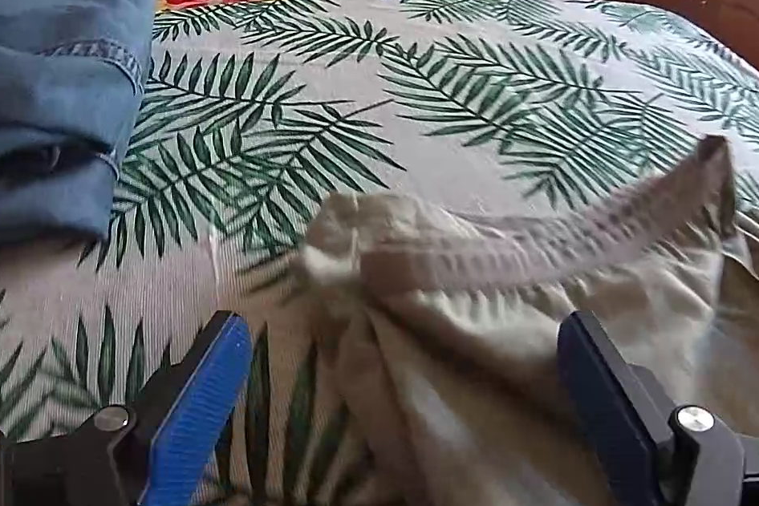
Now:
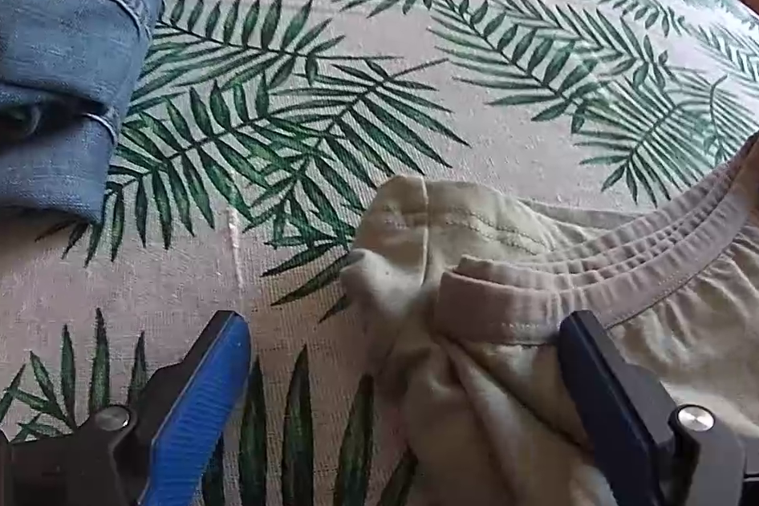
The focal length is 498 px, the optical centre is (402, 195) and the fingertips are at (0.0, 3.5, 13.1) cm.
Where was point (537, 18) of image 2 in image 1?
[478, 57]
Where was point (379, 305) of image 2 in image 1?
[316, 287]
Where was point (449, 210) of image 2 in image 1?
[373, 214]
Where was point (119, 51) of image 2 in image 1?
[120, 103]
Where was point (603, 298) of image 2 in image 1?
[516, 278]
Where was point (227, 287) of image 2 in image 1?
[207, 283]
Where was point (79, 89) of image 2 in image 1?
[90, 133]
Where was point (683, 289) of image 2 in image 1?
[595, 271]
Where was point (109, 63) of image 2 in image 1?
[112, 112]
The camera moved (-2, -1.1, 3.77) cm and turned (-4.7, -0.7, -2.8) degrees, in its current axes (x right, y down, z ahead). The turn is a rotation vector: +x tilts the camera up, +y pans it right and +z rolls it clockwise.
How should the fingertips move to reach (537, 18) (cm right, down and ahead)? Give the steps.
Same point in image 1: (478, 57)
Lens distortion: too large to triangulate
Depth by eye ≈ 26.9 cm
Right of the camera ≈ 7.8 cm
Down from the camera ≈ -10.3 cm
Offset = (right, down, depth) - fingertips = (7.8, -10.3, 26.9) - (0.0, 3.5, 13.1) = (7.8, -13.8, 13.8) cm
Between the fingers? no
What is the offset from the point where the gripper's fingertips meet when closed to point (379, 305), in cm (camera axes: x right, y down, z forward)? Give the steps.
Same point in image 1: (316, 287)
Lens distortion: small
Without the rotation = (316, 287) rotated by (4.7, 0.7, 2.8) degrees = (320, 241)
Parallax in y = 241 - 305 = -64 px
Pixels from centre = 241 - 195 = 46 px
Depth = (focal length × move down - pixels from centre × move ahead) / parallax = (498 × (-1.1) - 46 × 3.77) / (-64) = (-547.8 - 173.42) / (-64) = -721.22 / (-64) = 11.3 cm
Right of the camera = (x - centre x) × depth / focal length = (379 - 402) × 11.3 / 498 = -0.5 cm
Down from the camera = (y - centre y) × depth / focal length = (305 - 195) × 11.3 / 498 = 2.5 cm
Offset = (right, down, depth) - fingertips = (-0.5, 2.5, 11.3) - (0.0, 3.5, 13.1) = (-0.5, -1.0, -1.8) cm
Between the fingers? maybe
